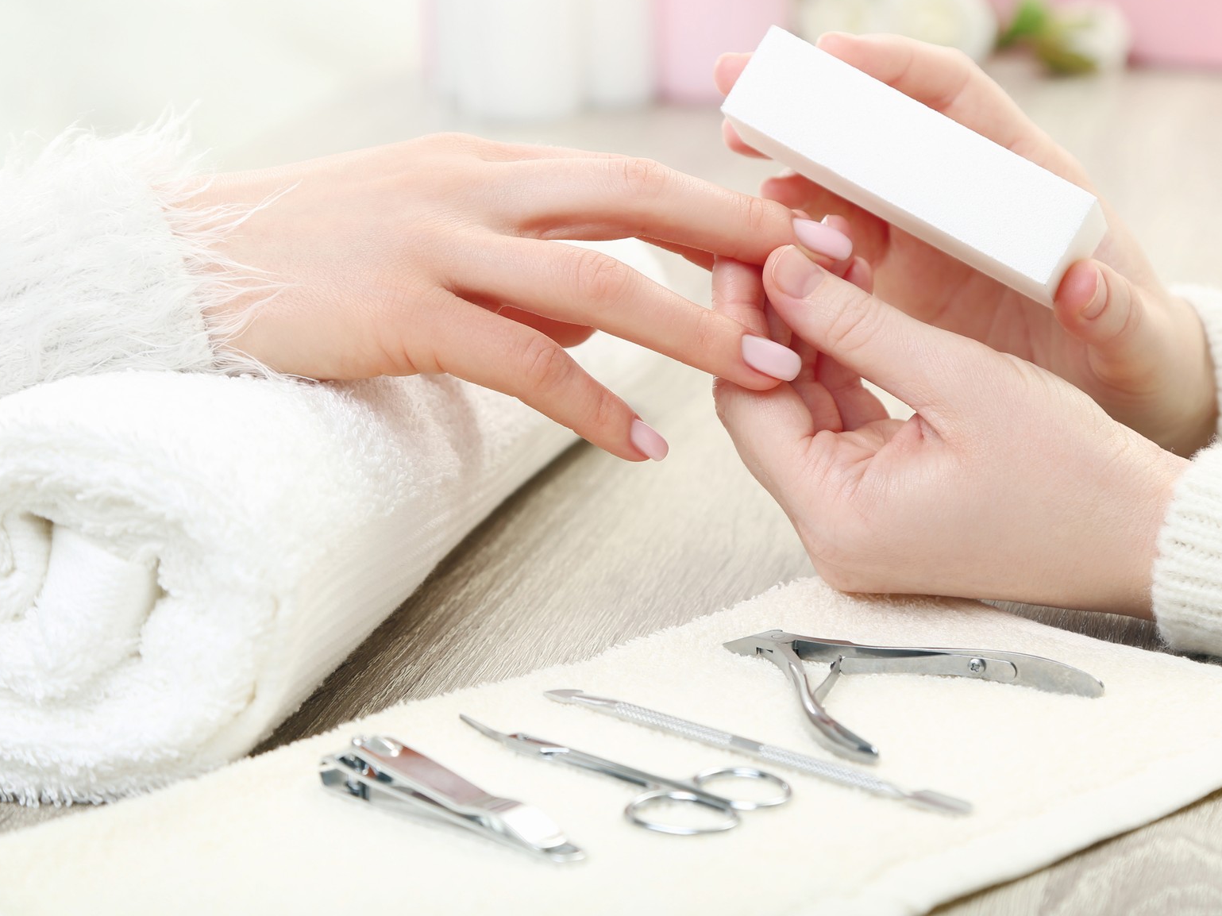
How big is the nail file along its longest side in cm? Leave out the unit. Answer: 10.3
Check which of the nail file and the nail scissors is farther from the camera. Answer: nail file
